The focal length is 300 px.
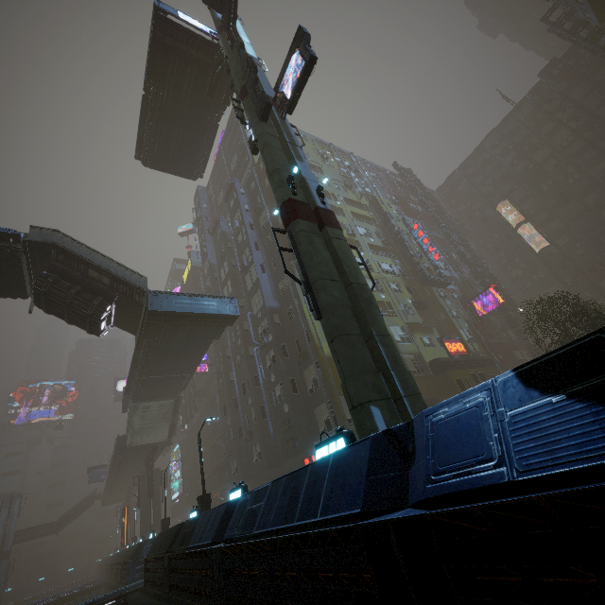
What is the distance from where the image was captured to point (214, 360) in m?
35.8

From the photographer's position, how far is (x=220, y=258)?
3734 centimetres

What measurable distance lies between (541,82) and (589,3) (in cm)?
2050

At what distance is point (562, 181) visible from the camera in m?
49.8

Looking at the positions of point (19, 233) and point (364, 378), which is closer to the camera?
point (364, 378)

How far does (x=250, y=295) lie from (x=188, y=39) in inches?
772

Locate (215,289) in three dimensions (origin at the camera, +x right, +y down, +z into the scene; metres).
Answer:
(-11.72, -1.71, 40.53)

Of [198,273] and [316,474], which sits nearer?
[316,474]

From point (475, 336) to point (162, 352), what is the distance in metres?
34.3

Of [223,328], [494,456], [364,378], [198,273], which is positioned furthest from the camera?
[198,273]

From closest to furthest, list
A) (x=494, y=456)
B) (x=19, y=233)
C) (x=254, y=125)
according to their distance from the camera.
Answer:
(x=494, y=456) → (x=254, y=125) → (x=19, y=233)

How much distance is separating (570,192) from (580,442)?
65.3 metres

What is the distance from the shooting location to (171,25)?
19.5 meters

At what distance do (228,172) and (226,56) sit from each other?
2728 centimetres

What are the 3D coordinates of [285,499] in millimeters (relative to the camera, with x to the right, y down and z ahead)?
(-282, 3360, 5156)

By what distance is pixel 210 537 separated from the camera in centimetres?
759

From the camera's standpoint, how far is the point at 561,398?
222cm

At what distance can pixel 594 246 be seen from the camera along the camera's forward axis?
1769 inches

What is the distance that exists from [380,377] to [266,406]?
18431 mm

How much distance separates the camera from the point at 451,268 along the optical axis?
1789 inches

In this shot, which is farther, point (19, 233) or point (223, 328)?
point (223, 328)

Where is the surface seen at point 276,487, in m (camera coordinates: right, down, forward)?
(-0.50, 3.54, 5.80)

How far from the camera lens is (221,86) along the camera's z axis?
76.9 ft
